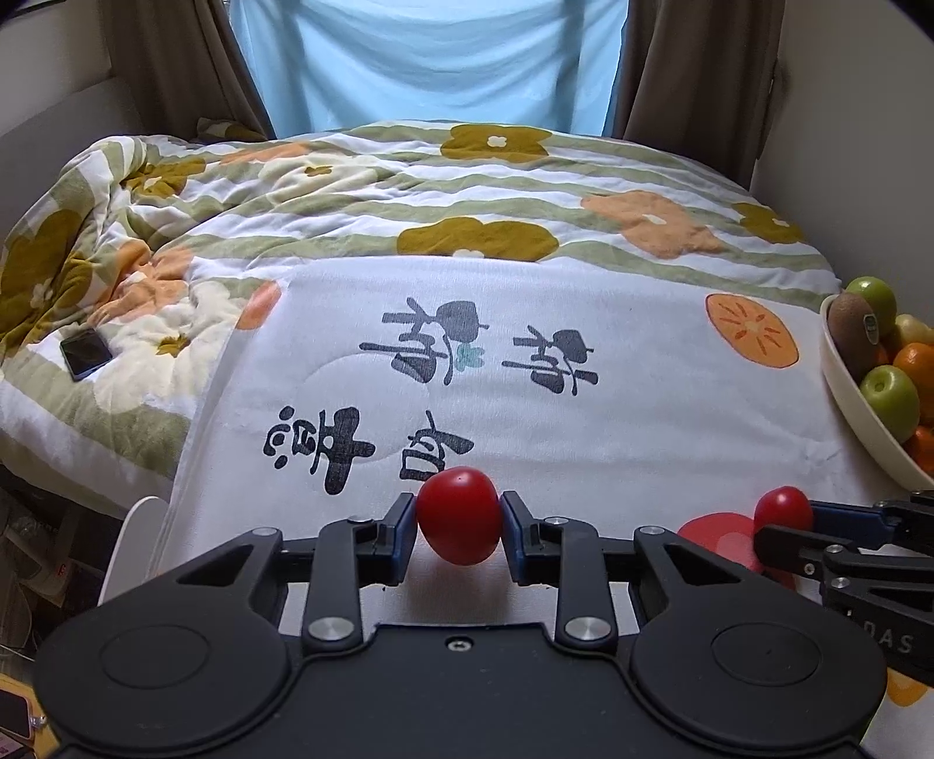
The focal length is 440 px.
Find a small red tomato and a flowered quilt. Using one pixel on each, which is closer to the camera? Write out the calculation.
Small red tomato: pixel (459, 512), depth ≈ 14.0 cm
Flowered quilt: pixel (163, 243), depth ≈ 69.9 cm
Depths: 14.0 < 69.9
Answer: small red tomato
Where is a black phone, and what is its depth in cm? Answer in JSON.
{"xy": [86, 357], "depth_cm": 49.3}
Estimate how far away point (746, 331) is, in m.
0.265
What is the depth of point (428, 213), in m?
0.729
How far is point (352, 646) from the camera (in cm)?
5.9
